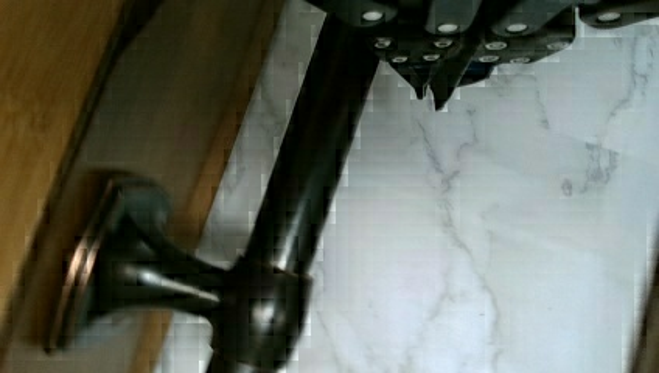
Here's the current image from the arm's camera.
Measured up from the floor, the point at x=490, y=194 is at 0.0 cm.
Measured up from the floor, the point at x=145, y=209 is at 7.9 cm.
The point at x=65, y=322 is 9.4 cm above the floor.
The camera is 21.6 cm above the floor.
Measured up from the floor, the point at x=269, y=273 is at 8.0 cm.
